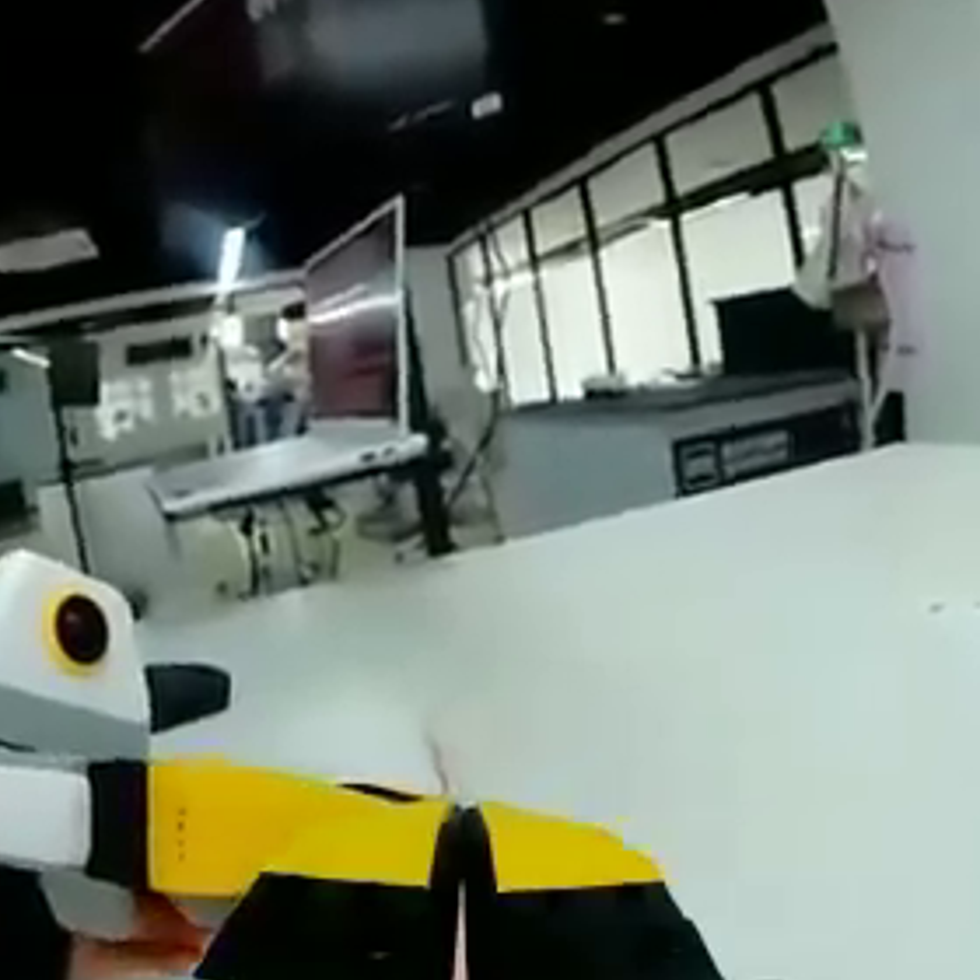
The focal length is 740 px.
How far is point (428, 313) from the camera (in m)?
5.81
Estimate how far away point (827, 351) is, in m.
3.23
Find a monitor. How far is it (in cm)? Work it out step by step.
Position in the image: (355, 281)
Opposite edges: (354, 230), (358, 422)
Apparent span = √((358 − 354)² + (422 − 230)²) = 192 px
Actual span ≈ 22.6 cm
Depth = focal length × actual span / apparent span = 740 × 22.6 / 192 = 87.1 cm
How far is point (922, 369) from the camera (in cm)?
263.0
